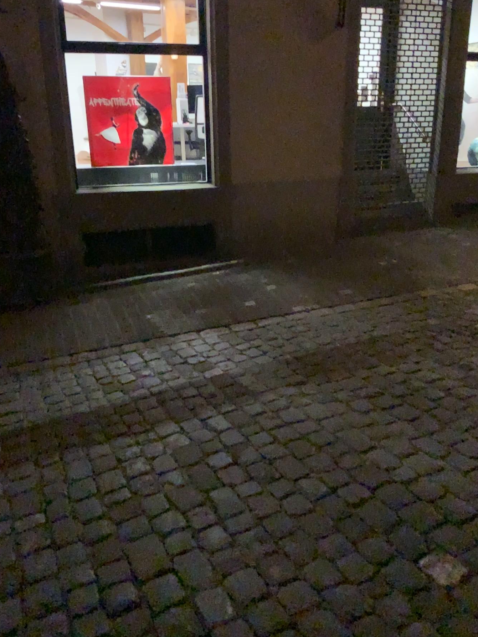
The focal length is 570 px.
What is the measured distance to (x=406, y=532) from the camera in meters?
2.06

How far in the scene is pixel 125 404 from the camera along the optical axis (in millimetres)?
3374

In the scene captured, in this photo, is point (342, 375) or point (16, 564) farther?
point (342, 375)

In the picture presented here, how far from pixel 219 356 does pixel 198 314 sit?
999 millimetres

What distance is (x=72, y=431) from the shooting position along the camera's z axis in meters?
3.10

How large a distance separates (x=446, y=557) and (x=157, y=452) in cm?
140

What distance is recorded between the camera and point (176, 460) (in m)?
2.70

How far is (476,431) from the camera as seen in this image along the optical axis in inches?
105

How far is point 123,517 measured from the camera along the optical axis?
2.31 m

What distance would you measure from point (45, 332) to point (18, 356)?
0.46 m

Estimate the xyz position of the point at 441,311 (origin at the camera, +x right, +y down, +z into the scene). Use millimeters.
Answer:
(1597, -57, 4460)

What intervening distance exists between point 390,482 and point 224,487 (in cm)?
70

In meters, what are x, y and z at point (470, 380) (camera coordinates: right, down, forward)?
(1.32, 0.36, 3.24)

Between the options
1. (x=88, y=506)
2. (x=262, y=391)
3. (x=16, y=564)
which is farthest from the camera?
(x=262, y=391)

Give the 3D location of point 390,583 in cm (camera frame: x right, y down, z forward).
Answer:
(49, 86, 185)

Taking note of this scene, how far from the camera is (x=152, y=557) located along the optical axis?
2.06m

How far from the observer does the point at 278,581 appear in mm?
1895

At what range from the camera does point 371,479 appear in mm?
2406

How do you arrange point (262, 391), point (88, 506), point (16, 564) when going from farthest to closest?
point (262, 391) → point (88, 506) → point (16, 564)

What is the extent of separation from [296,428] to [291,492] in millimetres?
555

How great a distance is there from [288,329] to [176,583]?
2.66 m
